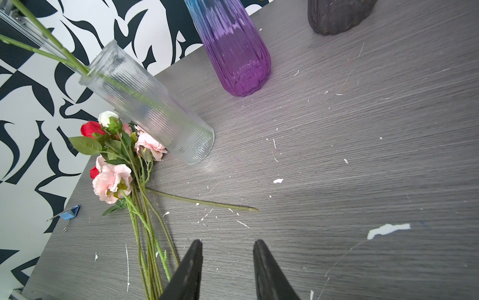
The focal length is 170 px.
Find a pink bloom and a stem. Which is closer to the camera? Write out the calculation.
Pink bloom: pixel (112, 182), depth ≈ 33.1 cm
Stem: pixel (238, 207), depth ≈ 24.2 cm
Depths: 24.2 < 33.1
Closer: stem
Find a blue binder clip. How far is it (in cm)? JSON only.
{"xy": [68, 214], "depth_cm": 49.4}
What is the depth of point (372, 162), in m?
0.184
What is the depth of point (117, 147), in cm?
40.4
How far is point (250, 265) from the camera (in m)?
0.200
